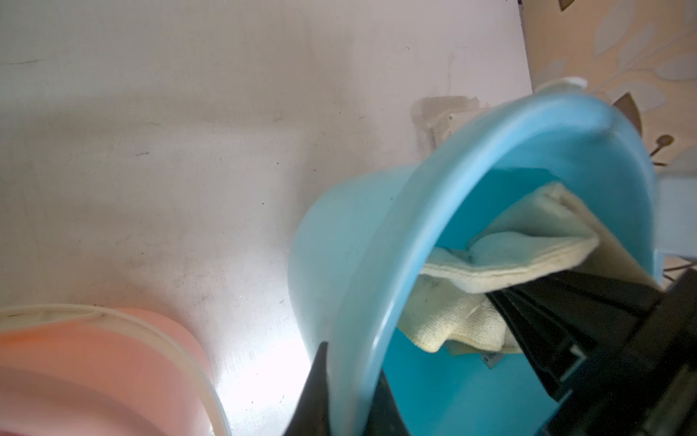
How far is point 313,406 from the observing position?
63 mm

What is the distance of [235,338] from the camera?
27.1cm

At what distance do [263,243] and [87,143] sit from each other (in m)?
0.185

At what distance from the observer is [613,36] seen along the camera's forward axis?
0.479 m

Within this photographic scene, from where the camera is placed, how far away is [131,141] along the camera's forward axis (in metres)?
0.244

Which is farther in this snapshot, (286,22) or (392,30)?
(392,30)

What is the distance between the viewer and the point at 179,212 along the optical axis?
0.842 feet

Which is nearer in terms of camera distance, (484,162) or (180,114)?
(484,162)

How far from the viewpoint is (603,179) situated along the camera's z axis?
106mm

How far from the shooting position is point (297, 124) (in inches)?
11.99

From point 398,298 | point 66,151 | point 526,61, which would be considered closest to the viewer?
point 398,298

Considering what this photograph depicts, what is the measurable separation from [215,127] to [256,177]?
6.6 cm

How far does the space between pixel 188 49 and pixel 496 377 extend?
412 mm

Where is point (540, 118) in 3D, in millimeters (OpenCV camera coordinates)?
(56, -27, 71)

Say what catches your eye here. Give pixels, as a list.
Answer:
- pink bucket [113,358]
- pale yellow cloth [509,256]

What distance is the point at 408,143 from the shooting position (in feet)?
1.187

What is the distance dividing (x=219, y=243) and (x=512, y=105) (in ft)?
0.919

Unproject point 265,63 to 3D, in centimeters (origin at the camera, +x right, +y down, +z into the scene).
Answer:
(-9.9, -17.4, 29.4)
